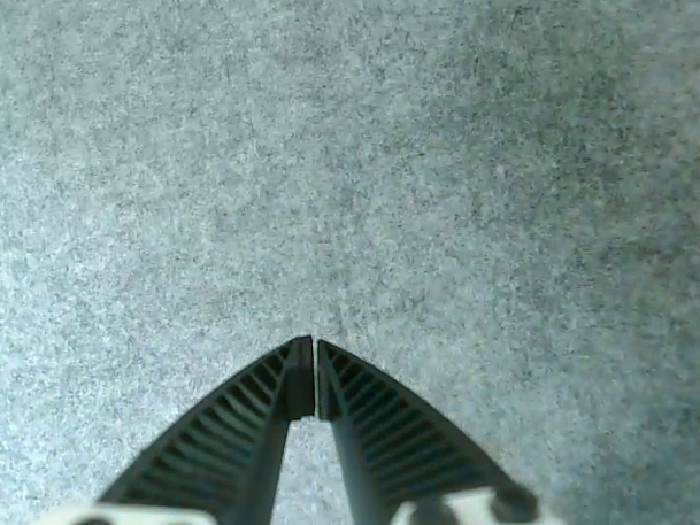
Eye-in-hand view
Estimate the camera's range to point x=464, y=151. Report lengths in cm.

It's 25.8cm away.

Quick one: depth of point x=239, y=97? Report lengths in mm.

The camera is 276mm from point x=239, y=97.

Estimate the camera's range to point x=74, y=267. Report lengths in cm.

It's about 29.9cm away.

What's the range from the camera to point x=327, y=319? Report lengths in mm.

Around 276mm.

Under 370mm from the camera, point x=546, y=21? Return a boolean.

true

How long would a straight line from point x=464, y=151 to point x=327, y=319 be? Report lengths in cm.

It's about 11.2cm.

